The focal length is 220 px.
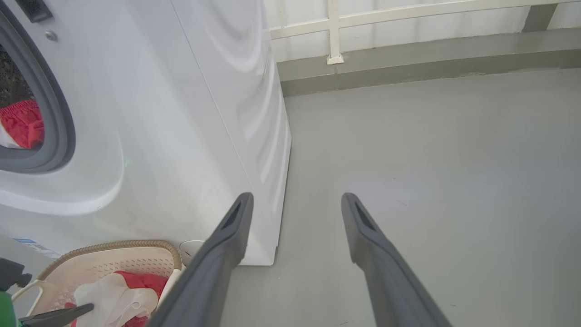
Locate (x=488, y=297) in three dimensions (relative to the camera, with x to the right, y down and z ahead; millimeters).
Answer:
(310, 209, 332)

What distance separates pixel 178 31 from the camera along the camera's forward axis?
0.183 meters

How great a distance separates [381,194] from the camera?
0.512 m

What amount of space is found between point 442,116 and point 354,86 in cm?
33.5

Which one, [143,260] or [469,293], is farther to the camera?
[143,260]

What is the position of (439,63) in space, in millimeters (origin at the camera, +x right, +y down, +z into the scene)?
(550, -367, 804)

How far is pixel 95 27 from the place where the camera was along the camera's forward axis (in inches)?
5.79

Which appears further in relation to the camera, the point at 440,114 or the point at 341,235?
the point at 440,114

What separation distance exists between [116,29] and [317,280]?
1.410ft

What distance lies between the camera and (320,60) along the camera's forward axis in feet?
3.115

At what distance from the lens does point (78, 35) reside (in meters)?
0.151

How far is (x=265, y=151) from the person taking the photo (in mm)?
409

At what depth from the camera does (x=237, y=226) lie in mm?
80

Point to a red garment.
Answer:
[21,122]

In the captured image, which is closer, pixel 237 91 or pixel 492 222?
pixel 237 91

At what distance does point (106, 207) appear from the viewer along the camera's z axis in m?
0.310

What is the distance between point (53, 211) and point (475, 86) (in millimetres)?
1160

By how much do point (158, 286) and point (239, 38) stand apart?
1.470 feet
